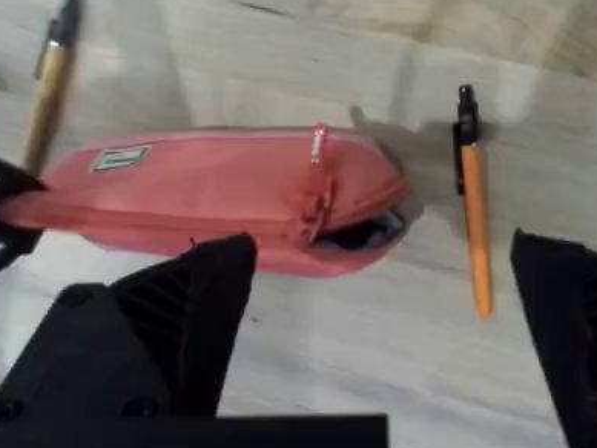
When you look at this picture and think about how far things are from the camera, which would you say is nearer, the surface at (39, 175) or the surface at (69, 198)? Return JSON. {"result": "surface at (69, 198)"}
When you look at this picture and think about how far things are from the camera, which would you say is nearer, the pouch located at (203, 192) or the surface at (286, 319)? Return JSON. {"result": "pouch located at (203, 192)"}
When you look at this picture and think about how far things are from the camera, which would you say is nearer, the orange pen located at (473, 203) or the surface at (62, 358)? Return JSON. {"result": "surface at (62, 358)"}
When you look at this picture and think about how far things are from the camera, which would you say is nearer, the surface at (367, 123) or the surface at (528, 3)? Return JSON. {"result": "surface at (528, 3)"}
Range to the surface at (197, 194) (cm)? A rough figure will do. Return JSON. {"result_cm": 31}
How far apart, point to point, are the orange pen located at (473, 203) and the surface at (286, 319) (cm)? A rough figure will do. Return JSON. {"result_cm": 16}
